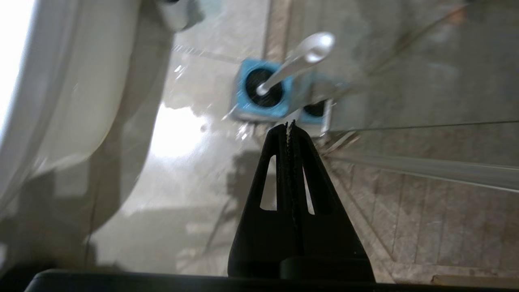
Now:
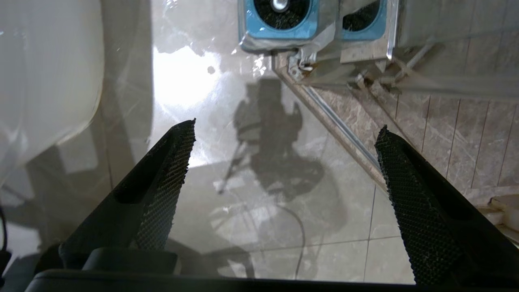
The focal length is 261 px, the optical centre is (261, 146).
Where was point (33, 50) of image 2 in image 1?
[76, 93]
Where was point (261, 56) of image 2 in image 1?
[245, 124]
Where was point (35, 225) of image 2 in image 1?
[7, 242]
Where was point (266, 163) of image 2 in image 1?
[236, 214]
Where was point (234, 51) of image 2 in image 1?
[224, 117]
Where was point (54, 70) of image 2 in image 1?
[83, 109]
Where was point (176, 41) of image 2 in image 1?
[181, 101]
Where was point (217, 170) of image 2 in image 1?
[192, 214]
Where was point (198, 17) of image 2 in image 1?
[201, 88]
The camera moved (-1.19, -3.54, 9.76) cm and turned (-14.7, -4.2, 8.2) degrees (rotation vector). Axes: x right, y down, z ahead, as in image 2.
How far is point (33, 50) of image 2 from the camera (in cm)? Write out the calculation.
Same point in image 1: (76, 93)
Lens distortion: small
Corrected for the turn = (76, 93) rotated by (14.7, 4.2, -8.2) degrees = (81, 50)
Parallax in x = 81 − 33 = 48 px
Pixels from centre = 81 − 261 = -180 px
Depth = (focal length × move right − pixels from centre × move ahead) ÷ parallax = (261 × (-1.19) − (-180) × 9.76) ÷ 48 = (-310.59 − (-1756.8)) ÷ 48 = 1446.21 ÷ 48 = 30.1 cm
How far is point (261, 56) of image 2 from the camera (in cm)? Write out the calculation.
Same point in image 1: (245, 124)
Lens distortion: small
Corrected for the turn = (245, 124) rotated by (14.7, 4.2, -8.2) degrees = (256, 55)
Parallax in x = 256 − 261 = -5 px, too small to triangulate
Estimated depth ≈ 52.9 cm
